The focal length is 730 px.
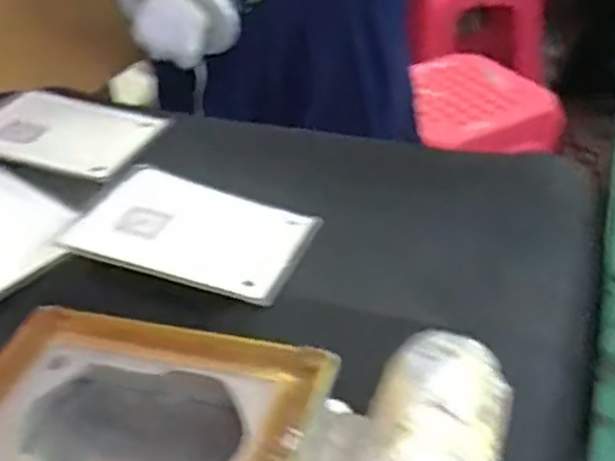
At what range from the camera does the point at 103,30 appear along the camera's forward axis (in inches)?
49.09

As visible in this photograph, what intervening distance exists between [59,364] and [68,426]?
6.3 cm

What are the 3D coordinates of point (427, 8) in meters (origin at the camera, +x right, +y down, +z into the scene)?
(0.290, -0.533, 1.746)

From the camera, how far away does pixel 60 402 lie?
1.634 ft

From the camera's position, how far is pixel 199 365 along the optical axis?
0.44 m

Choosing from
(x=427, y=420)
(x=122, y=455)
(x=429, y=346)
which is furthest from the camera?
(x=122, y=455)

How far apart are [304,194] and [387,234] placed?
10.0 centimetres

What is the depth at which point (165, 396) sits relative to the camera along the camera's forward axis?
0.49 metres

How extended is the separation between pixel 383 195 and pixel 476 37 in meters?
1.40

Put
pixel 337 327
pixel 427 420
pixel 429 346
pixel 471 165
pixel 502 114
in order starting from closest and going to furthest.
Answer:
pixel 427 420 → pixel 429 346 → pixel 337 327 → pixel 471 165 → pixel 502 114

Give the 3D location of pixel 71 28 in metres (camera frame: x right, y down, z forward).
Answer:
(-0.399, -0.342, 1.232)

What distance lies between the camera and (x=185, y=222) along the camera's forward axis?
0.58 meters

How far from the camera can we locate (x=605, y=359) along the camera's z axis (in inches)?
18.63

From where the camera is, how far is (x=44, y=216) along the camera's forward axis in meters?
0.62

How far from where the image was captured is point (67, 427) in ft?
1.62

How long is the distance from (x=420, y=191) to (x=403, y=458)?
304mm

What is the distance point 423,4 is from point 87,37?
33.32 inches

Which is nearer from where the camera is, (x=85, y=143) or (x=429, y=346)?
(x=429, y=346)

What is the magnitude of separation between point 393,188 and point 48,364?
0.33 m

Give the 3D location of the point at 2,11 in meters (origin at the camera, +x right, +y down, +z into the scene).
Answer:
(-0.489, -0.352, 1.166)

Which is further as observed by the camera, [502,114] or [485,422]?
[502,114]

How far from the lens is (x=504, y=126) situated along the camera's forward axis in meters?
1.22
